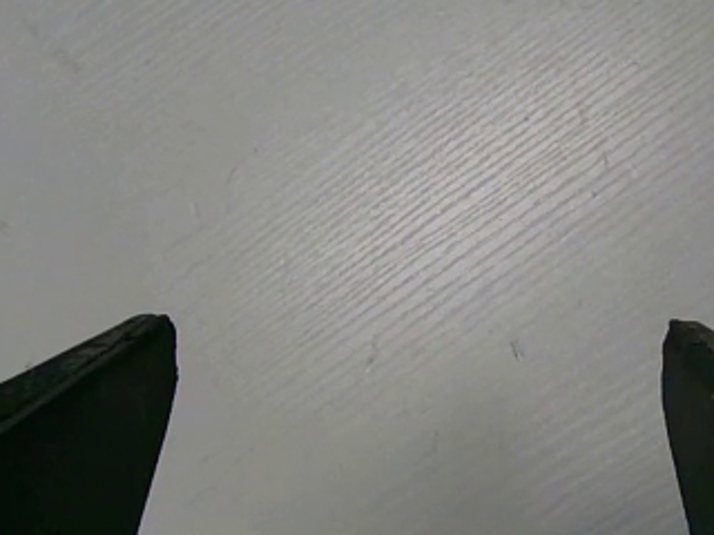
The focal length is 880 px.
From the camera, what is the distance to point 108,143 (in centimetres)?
32.6

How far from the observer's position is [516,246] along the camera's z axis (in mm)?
290

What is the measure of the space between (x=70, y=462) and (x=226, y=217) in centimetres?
20.2

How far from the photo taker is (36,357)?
0.323 metres

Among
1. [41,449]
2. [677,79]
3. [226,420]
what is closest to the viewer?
[41,449]

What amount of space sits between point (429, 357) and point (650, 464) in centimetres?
7.9

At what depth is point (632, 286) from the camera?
0.280m

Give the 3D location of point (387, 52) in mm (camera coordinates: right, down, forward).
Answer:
(11, -76, 307)

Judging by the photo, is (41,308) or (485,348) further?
(41,308)

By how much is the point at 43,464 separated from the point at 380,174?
207mm

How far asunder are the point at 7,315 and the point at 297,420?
11.4 centimetres

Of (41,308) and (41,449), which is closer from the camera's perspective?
(41,449)

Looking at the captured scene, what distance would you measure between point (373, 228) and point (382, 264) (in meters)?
0.013

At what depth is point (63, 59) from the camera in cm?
33.4

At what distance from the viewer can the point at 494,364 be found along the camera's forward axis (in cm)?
28.7

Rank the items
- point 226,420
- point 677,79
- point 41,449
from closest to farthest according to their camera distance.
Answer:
point 41,449 → point 677,79 → point 226,420

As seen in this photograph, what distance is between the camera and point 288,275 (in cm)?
30.6

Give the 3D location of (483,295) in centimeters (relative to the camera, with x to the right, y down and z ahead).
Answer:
(4.2, 0.9, 29.1)

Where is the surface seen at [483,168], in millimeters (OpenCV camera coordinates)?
(43, -34, 295)

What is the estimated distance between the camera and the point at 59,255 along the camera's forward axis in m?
0.326

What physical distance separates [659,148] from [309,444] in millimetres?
153

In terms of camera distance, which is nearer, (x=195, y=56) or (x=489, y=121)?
(x=489, y=121)

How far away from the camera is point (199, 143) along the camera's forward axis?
1.045 ft
